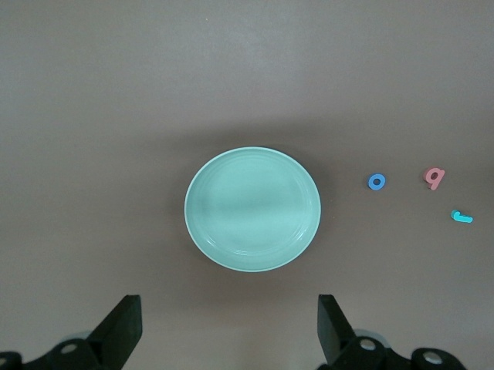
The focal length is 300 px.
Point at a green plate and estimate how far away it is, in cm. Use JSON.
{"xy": [252, 202], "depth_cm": 45.2}
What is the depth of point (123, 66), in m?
0.393
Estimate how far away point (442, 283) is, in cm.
50.7
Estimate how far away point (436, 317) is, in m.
0.531
